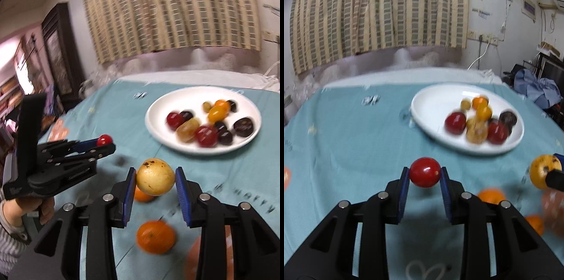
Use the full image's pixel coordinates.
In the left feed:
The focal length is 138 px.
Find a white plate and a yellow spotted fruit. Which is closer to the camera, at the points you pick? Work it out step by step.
White plate: at (159, 111), depth ≈ 33.9 cm
Yellow spotted fruit: at (155, 177), depth ≈ 11.2 cm
Compare the depths: 11.2 < 33.9
Answer: yellow spotted fruit
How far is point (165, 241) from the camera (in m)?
0.118
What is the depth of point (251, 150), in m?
0.206
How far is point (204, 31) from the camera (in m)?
0.694
